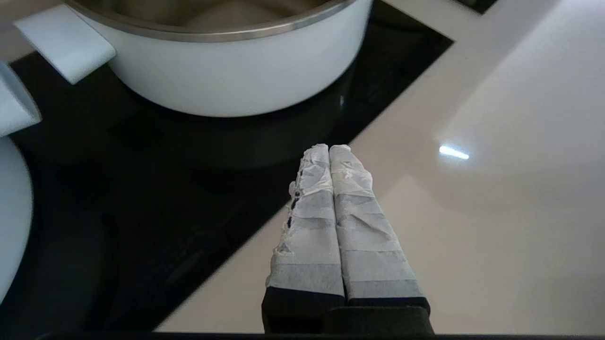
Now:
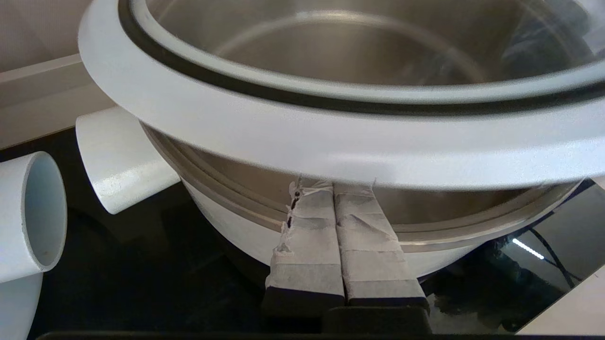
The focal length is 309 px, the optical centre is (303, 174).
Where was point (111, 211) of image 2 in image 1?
[71, 81]
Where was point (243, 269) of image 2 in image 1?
[186, 127]
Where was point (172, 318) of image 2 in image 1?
[142, 168]
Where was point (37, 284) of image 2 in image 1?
[24, 170]
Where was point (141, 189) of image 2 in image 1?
[88, 61]
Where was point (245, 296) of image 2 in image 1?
[193, 142]
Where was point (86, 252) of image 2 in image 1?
[56, 147]
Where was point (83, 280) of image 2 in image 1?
[61, 163]
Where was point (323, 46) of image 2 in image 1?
out of view
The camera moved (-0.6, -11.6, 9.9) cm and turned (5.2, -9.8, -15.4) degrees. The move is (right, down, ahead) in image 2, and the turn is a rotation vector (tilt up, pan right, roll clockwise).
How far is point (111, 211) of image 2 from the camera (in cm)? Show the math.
Same point in image 1: (71, 81)
Lens distortion: small
Without the rotation = (71, 81) rotated by (-5.2, 9.8, 15.4) degrees = (174, 74)
Shift in y = 74 - 211 = -137 px
Pixels from centre = 74 - 174 = -100 px
Depth = (focal length × move down - pixels from centre × move ahead) / shift = (309 × (-11.6) - (-100) × 9.9) / (-137) = (-3584.4 - (-990)) / (-137) = -2594.4 / (-137) = 18.9 cm
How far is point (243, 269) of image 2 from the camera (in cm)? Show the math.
Same point in image 1: (186, 127)
Lens distortion: small
Without the rotation = (186, 127) rotated by (-5.2, 9.8, 15.4) degrees = (256, 136)
Shift in y = 136 - 269 = -133 px
Pixels from centre = 136 - 174 = -38 px
Depth = (focal length × move down - pixels from centre × move ahead) / shift = (309 × (-11.6) - (-38) × 9.9) / (-133) = (-3584.4 - (-376.2)) / (-133) = -3208.2 / (-133) = 24.1 cm
